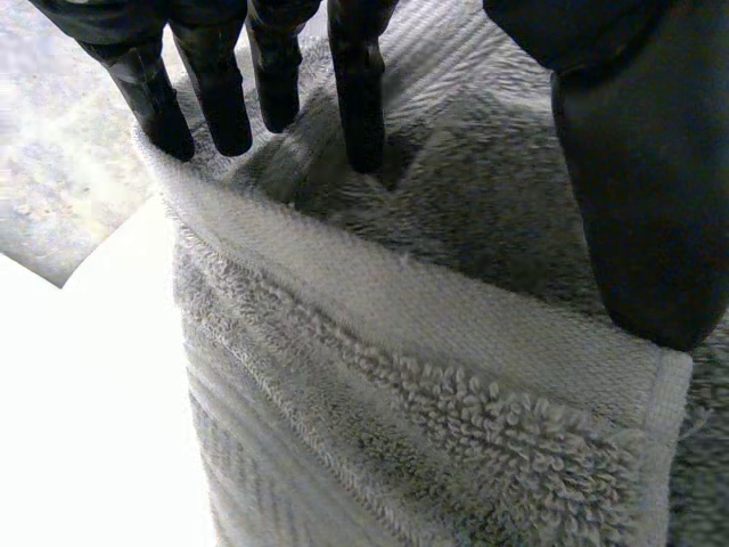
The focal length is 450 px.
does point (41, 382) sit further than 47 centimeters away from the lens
no
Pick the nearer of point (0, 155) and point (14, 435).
point (14, 435)
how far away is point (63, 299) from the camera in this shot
about 48 centimeters
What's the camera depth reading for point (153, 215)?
about 50 centimeters
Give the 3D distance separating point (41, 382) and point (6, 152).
about 28 centimeters
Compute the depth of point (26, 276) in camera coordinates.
about 51 centimeters
